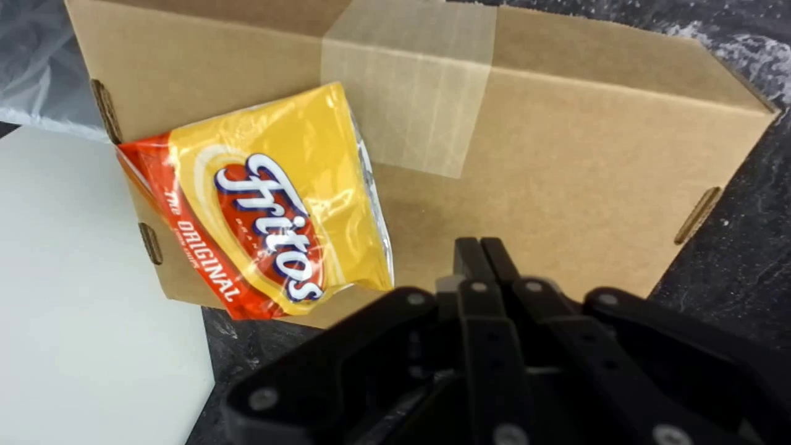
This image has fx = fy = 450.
Does the snack pack measure wider than 5 cm across?

Yes

